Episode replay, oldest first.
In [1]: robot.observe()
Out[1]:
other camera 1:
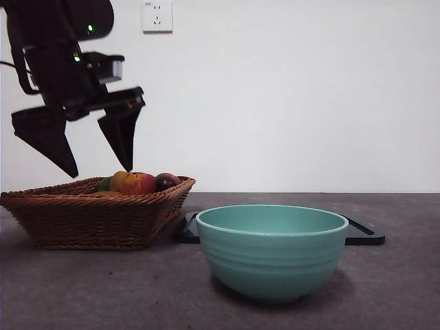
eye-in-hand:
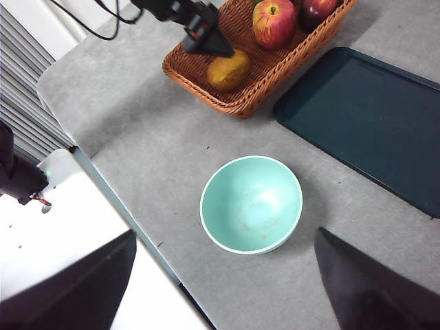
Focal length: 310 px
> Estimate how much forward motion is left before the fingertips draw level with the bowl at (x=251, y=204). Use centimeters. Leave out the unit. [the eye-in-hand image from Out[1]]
25.9
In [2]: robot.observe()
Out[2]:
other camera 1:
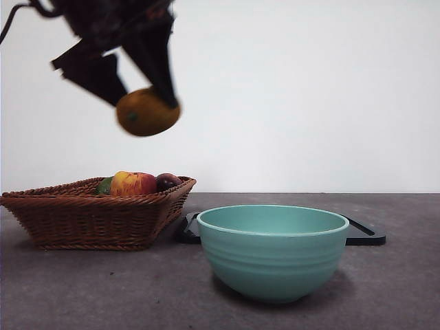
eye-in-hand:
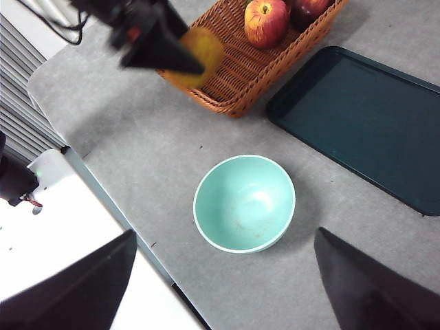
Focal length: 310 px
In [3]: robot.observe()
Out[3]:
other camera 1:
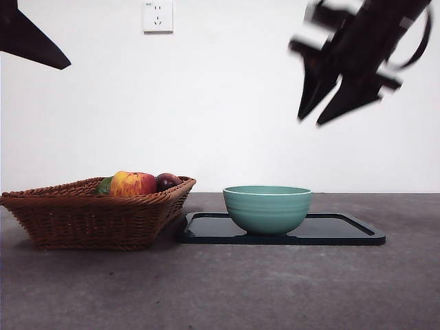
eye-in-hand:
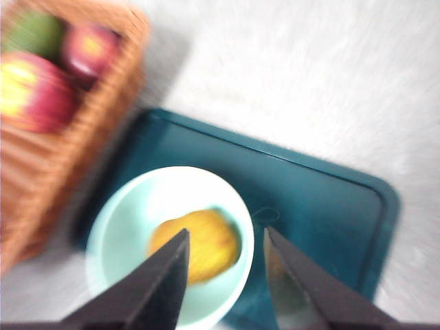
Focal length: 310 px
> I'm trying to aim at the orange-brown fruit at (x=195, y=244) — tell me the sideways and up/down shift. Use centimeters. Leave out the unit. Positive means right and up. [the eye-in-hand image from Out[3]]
(-2.3, -6.9)
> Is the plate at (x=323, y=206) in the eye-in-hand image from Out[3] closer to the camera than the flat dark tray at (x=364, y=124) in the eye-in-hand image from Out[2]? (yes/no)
Yes.
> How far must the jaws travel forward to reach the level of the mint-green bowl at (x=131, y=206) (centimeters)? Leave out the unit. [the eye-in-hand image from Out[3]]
12.1
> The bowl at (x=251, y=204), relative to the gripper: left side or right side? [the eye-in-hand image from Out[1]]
right
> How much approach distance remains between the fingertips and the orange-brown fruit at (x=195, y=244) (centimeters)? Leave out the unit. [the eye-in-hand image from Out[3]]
9.2
